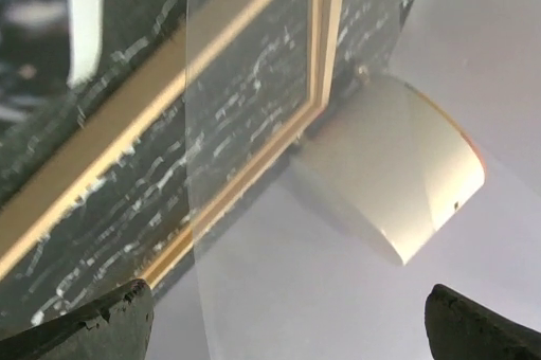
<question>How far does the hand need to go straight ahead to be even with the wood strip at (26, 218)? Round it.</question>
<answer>Approximately 9cm</answer>
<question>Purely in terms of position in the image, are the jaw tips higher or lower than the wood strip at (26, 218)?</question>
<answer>Lower</answer>
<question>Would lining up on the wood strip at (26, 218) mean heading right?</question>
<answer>No</answer>
